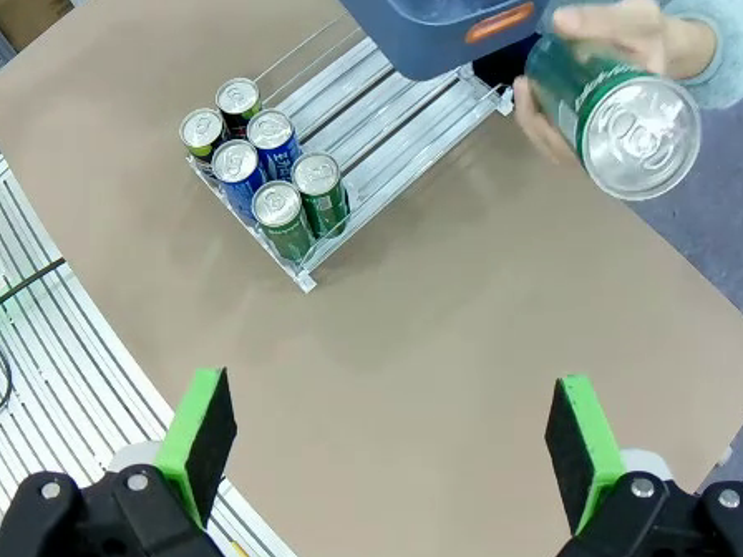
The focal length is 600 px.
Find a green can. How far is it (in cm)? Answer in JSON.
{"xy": [317, 173], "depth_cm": 61.9}
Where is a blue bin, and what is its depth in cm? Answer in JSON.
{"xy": [432, 32], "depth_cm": 51.5}
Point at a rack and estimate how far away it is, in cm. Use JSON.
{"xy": [387, 126], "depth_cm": 79.3}
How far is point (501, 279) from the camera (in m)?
0.712
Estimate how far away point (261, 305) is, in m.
0.711
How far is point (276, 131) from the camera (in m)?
0.638
